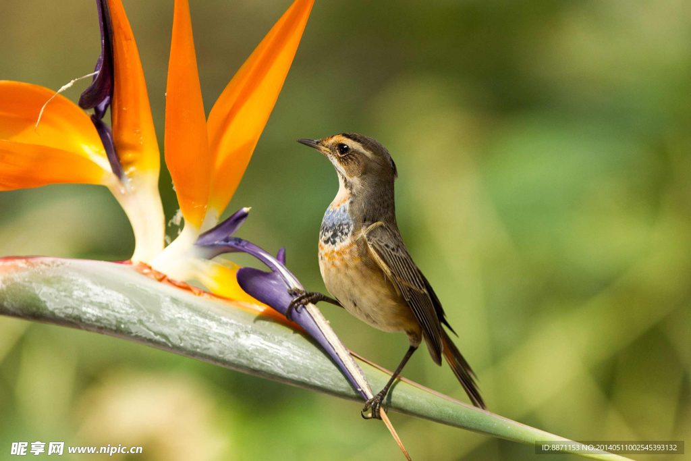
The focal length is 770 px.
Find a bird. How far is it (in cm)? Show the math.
Location: (378, 261)
Opposite edges: (328, 137), (478, 406)
Size in pixels = √((478 − 328)² + (406 − 137)²) = 308 px
Physical size ≈ 12.8 cm
Depth = focal length × physical size / size in pixels = 770 × 12.8 / 308 = 32.0 cm
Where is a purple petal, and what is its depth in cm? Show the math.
Location: (268, 281)
Opposite edges: (217, 226), (366, 399)
Size in pixels = √((366 − 217)² + (399 − 226)²) = 228 px
Physical size ≈ 8.7 cm
Depth = focal length × physical size / size in pixels = 770 × 8.7 / 228 = 29.4 cm
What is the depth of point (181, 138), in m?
0.303
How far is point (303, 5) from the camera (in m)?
0.294
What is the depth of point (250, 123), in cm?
31.1
